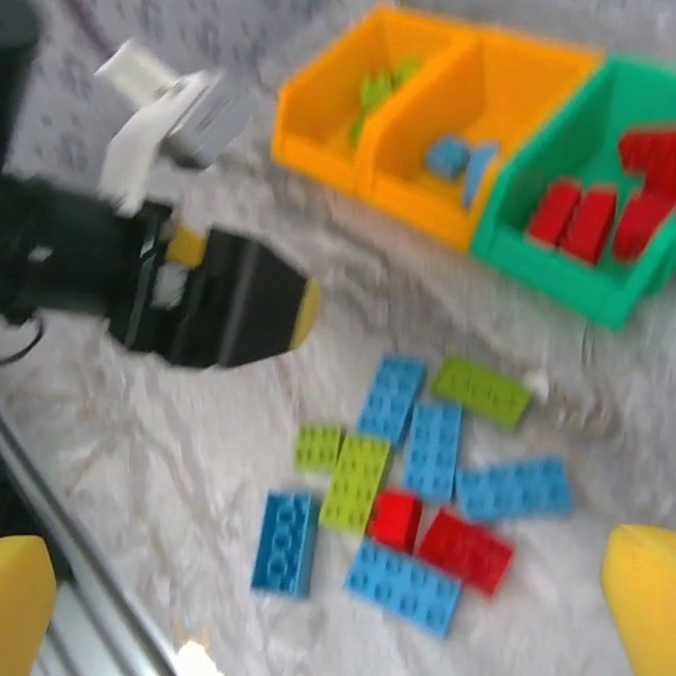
| the blue brick at (403, 586) depth (from camera) | 33 cm |
| the blue brick at (403, 586) alignment move from the gripper's centerline | 5 cm right and 19 cm down |
